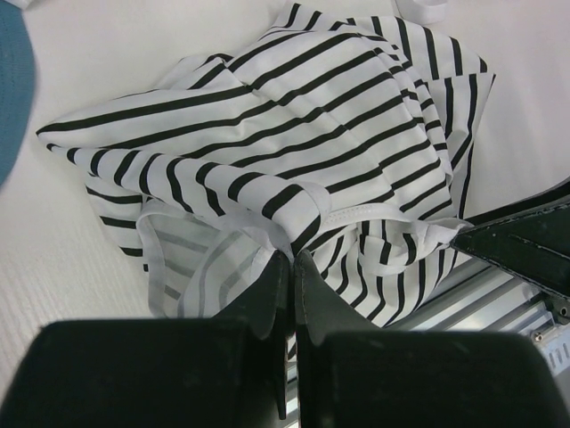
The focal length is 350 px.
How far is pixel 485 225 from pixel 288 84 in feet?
0.542

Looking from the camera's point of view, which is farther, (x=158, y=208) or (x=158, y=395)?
(x=158, y=208)

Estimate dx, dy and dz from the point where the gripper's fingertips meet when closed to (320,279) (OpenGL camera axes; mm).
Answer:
(9, -1, 40)

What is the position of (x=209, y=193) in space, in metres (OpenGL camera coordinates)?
(-0.043, 0.011, -0.186)

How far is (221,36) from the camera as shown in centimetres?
26.6

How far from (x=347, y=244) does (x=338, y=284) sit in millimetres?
31

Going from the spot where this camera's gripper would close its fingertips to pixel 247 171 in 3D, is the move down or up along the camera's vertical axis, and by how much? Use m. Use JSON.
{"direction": "up", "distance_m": 0.040}

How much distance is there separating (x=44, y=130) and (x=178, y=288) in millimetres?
134

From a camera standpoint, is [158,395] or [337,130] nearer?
[158,395]

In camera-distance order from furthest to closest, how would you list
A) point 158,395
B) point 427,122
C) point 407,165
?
point 427,122 → point 407,165 → point 158,395

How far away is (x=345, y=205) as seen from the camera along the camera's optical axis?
0.225 m

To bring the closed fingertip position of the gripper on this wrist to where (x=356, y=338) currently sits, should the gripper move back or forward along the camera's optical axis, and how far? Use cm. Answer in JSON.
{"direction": "back", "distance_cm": 11.6}

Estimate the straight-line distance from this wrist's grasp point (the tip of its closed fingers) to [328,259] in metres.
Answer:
0.095

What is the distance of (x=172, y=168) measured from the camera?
0.198 m

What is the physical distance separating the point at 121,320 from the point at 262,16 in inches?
11.57

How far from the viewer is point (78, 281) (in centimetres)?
23.4

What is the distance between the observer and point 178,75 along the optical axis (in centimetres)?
24.6

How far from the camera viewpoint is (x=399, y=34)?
28.4 centimetres

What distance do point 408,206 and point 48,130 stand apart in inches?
9.70

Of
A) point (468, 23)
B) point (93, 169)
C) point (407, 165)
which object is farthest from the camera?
point (468, 23)

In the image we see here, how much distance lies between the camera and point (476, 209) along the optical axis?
338mm

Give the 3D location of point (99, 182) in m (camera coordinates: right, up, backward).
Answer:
(-0.124, 0.021, -0.226)

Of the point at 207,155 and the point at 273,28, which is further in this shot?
the point at 273,28

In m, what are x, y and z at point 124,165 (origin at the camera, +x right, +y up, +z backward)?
(-0.101, 0.030, -0.211)

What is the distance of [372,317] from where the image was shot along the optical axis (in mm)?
268

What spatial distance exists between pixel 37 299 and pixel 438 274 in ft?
0.984

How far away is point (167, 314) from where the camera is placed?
0.235 meters
